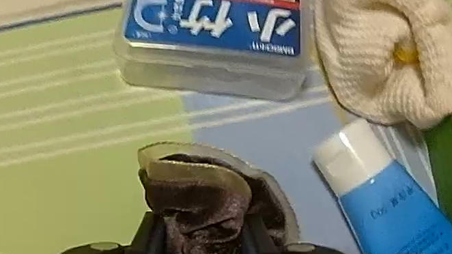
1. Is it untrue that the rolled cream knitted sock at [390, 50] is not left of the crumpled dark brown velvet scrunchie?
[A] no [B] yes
A
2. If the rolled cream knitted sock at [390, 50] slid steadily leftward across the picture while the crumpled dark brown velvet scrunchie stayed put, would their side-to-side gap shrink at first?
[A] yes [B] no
A
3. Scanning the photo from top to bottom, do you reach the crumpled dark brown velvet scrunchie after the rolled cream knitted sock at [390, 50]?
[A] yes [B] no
A
